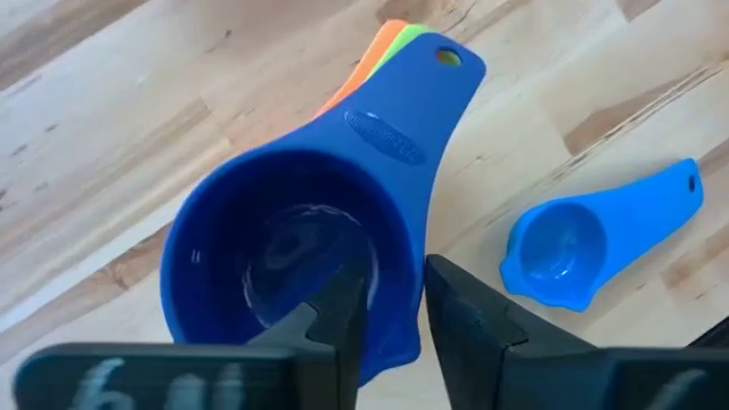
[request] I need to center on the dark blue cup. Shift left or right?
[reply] Left
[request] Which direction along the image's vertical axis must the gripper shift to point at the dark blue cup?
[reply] Up
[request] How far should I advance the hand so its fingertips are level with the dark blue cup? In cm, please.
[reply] 3 centimeters
